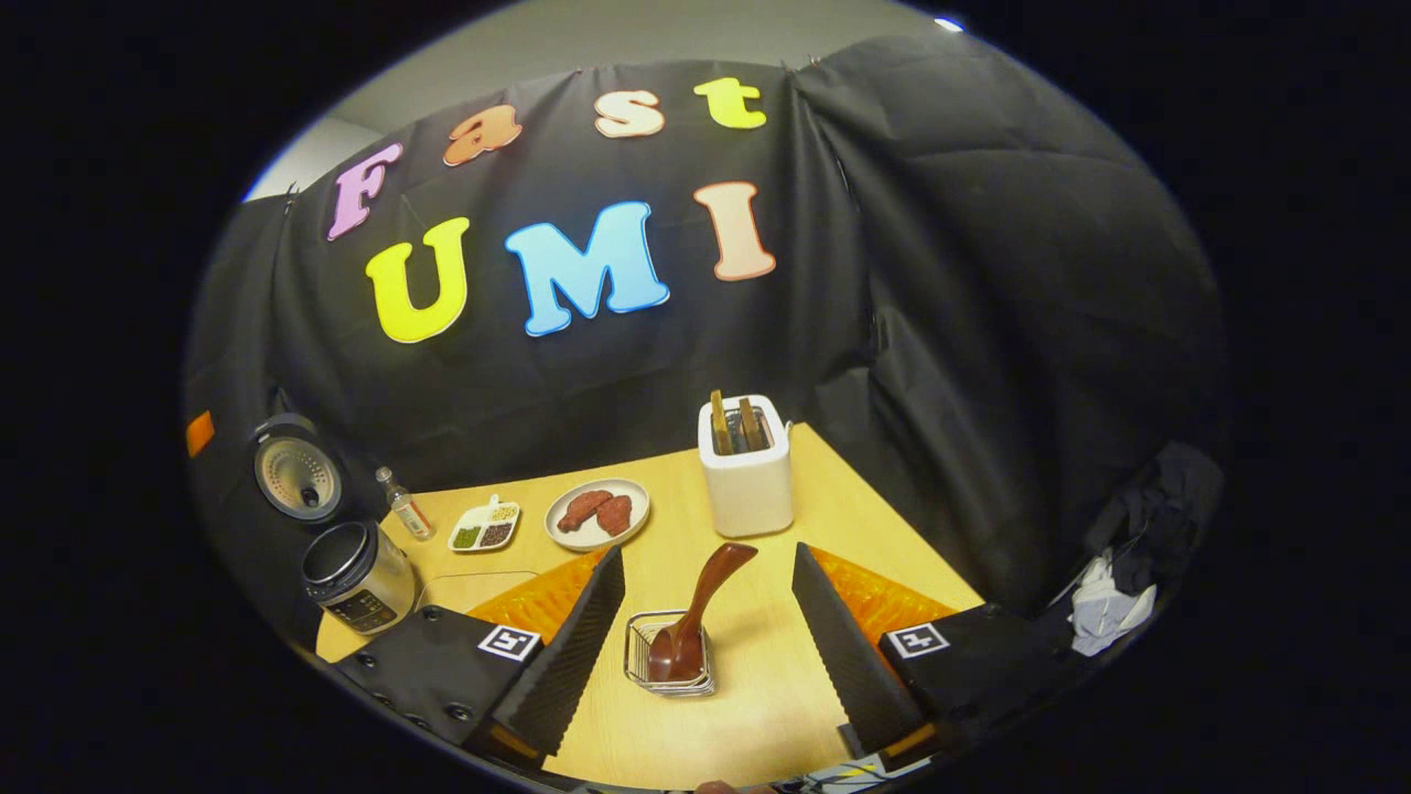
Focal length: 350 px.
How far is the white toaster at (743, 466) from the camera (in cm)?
47.2
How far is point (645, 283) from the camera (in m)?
0.830
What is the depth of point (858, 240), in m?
0.866
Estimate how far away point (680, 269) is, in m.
0.846
